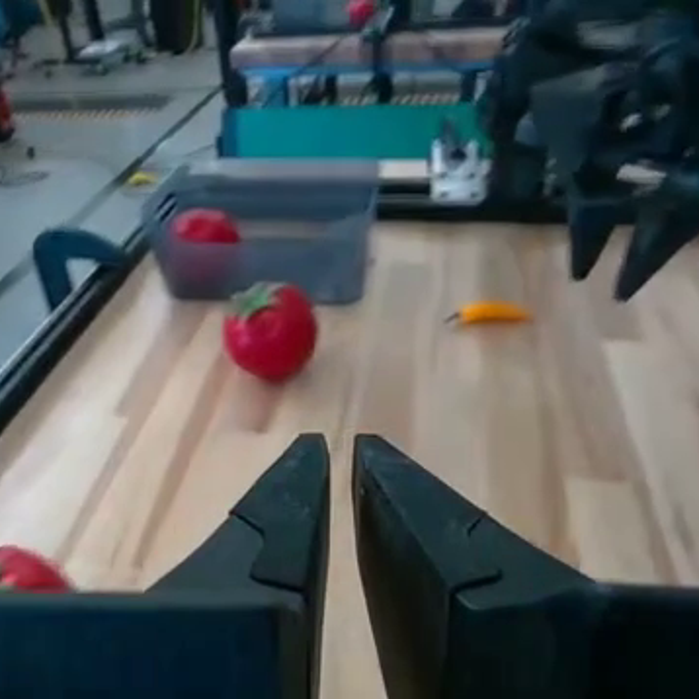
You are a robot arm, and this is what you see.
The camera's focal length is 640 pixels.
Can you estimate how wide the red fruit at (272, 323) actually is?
65 millimetres
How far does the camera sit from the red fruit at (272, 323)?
424 millimetres
